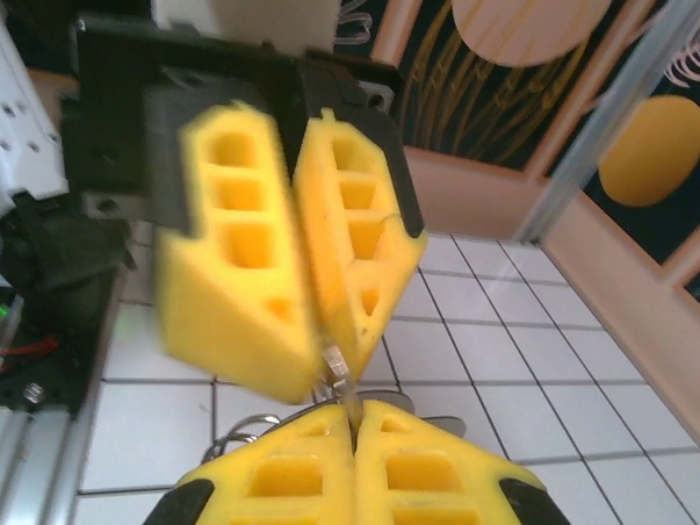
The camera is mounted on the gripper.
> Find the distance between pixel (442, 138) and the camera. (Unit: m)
Roughly 0.762 meters.
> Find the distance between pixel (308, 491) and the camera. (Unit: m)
Roughly 0.072 meters.
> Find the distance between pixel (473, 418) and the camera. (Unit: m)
Roughly 0.509 meters.
